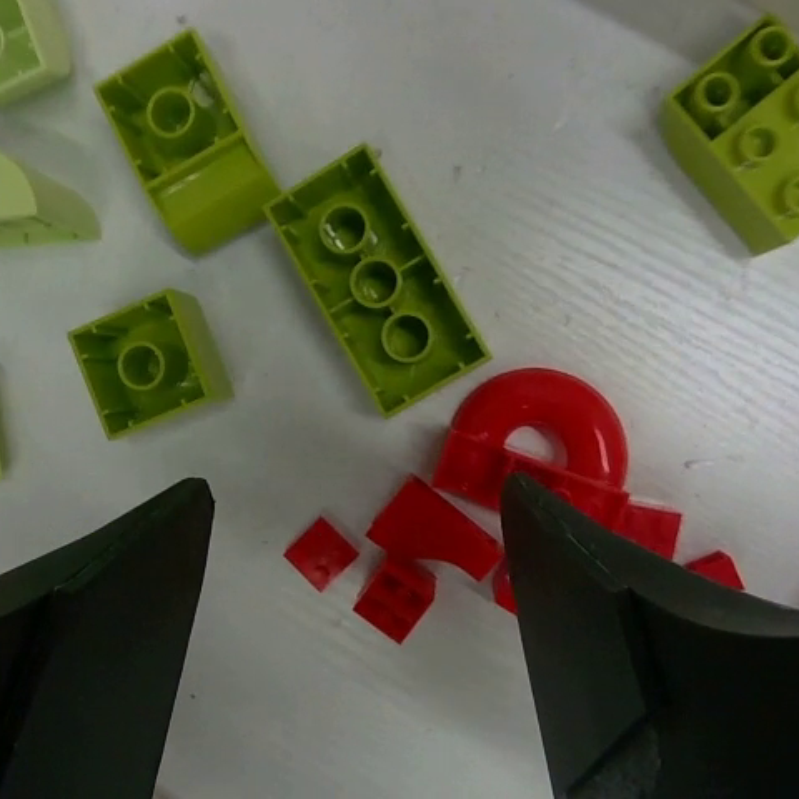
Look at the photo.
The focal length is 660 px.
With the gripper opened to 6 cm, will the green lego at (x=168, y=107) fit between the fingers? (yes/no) yes
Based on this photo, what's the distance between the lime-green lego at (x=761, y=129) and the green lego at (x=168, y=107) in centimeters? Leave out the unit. 14.9
